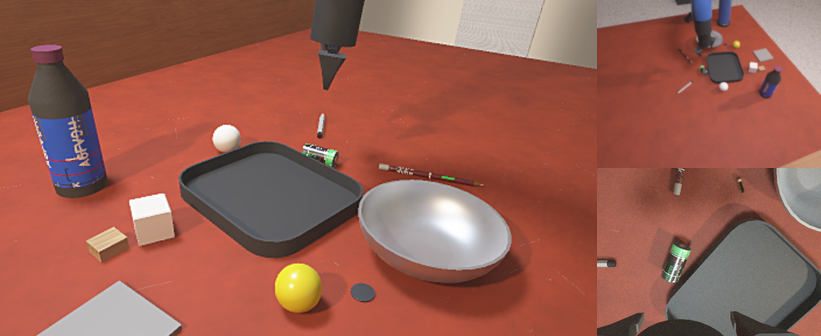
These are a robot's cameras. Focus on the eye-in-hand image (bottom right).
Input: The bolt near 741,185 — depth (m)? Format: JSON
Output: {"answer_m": 0.242}
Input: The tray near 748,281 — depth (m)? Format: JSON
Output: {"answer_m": 0.288}
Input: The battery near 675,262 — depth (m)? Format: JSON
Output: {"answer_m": 0.241}
